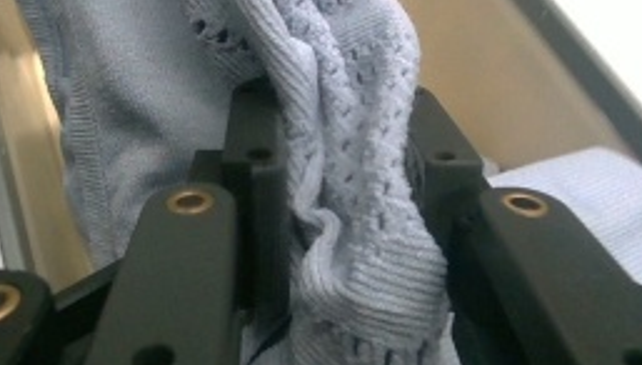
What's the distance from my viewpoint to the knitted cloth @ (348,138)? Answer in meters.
0.098 meters
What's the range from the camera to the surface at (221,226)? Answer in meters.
0.073 meters
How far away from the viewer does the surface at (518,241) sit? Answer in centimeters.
7.4 centimeters
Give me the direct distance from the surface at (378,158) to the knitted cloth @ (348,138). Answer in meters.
0.009 meters
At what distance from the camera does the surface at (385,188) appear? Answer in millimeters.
89 millimeters
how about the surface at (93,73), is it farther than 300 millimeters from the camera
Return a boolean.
false
